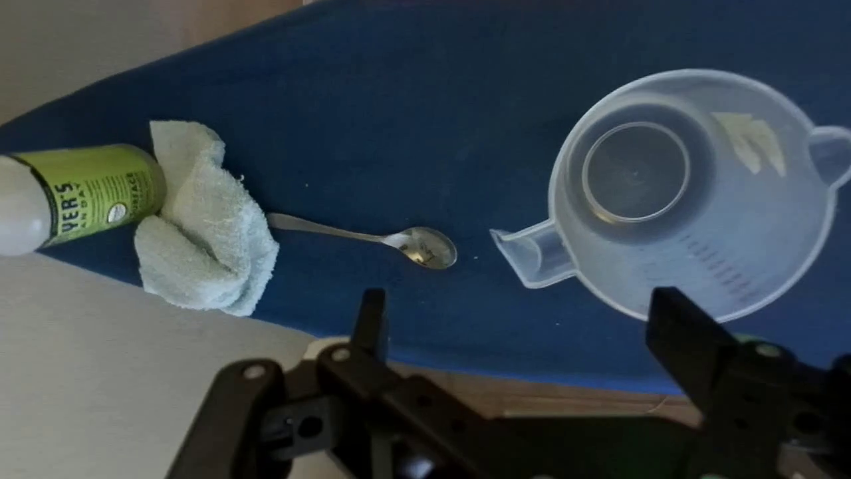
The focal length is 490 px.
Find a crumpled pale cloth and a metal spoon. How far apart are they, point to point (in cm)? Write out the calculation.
Crumpled pale cloth: pixel (207, 247), depth ~ 41.3 cm
Metal spoon: pixel (425, 248), depth ~ 39.7 cm
Offset across the image ~ 18.6 cm
Depth offset = 41.3 - 39.7 = 1.6 cm
Distance = sqrt(offset across the image**2 + depth offset**2) = sqrt(18.6**2 + 1.6**2) = 18.7 cm
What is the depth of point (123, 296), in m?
0.668
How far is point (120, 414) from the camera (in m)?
0.673
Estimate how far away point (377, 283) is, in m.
0.429
